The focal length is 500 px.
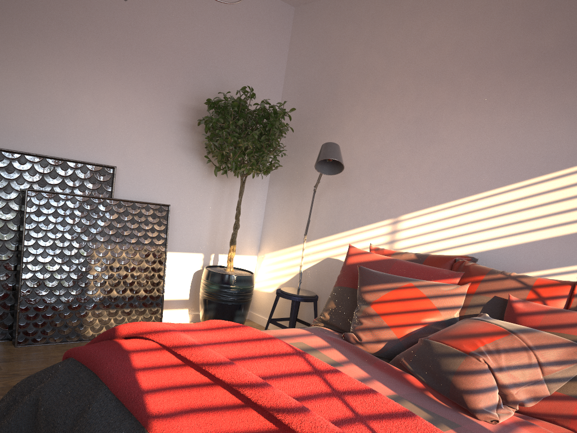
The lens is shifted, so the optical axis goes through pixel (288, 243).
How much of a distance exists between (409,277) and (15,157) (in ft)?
8.47

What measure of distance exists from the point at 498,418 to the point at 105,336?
1674 millimetres

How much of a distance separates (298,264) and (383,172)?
44.5 inches

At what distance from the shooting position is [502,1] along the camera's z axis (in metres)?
3.07

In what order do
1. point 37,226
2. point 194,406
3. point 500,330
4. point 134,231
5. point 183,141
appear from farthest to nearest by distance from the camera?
point 183,141
point 134,231
point 37,226
point 500,330
point 194,406

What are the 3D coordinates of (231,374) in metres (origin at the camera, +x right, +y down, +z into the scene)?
(-0.18, 0.42, 1.59)

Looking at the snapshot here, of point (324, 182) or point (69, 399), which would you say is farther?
point (324, 182)

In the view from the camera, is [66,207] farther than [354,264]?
Yes

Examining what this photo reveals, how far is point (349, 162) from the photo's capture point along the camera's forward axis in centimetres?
394

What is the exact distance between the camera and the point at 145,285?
3.78 meters

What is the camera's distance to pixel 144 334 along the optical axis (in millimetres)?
2006

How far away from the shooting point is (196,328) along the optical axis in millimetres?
2274

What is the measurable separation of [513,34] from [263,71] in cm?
214

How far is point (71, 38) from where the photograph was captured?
133 inches

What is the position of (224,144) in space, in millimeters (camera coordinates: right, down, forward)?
(-501, -779, 3912)

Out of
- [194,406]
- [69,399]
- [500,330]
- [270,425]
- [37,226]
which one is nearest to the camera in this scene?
[270,425]

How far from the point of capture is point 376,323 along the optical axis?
2.54 meters

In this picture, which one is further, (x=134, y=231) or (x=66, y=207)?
(x=134, y=231)

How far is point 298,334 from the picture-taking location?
2.49 meters

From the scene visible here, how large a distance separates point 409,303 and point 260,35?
2887 mm

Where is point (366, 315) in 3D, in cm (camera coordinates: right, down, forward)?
(41, 37, 261)

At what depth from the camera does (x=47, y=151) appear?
11.1 ft

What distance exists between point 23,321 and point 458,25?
3.43 m
